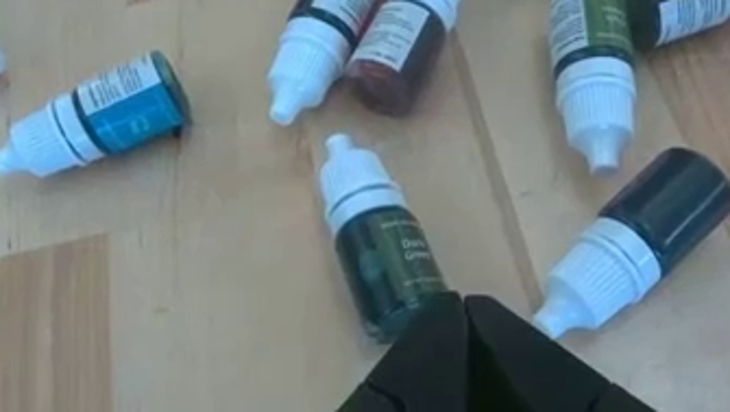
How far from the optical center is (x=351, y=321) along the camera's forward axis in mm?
155

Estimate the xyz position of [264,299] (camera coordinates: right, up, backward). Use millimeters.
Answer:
(-22, -21, -160)

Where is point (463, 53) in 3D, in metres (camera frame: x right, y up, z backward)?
(0.026, 0.040, -0.185)

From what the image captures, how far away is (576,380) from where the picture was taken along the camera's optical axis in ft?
0.244

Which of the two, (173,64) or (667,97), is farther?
(173,64)

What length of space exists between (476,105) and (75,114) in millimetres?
97

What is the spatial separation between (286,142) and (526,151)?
5.9cm

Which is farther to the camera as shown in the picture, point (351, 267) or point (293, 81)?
point (293, 81)

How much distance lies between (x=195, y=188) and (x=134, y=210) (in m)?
0.016

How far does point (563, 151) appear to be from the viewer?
16.7 cm

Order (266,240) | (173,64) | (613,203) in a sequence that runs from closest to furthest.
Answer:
(613,203), (266,240), (173,64)

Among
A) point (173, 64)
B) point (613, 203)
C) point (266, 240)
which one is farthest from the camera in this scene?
point (173, 64)

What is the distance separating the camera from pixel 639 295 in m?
0.138

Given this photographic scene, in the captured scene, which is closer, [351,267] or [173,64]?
[351,267]

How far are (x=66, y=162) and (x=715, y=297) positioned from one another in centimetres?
15.2

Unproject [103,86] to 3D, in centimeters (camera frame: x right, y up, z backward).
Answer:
(-6.2, 2.9, -17.1)

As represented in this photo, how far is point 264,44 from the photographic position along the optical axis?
0.640 ft

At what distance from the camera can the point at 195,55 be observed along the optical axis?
7.74 inches

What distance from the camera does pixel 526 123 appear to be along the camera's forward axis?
0.172 meters

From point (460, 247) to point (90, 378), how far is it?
0.284 feet

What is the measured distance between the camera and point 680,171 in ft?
0.466

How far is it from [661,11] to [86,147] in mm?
141

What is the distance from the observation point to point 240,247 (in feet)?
0.549
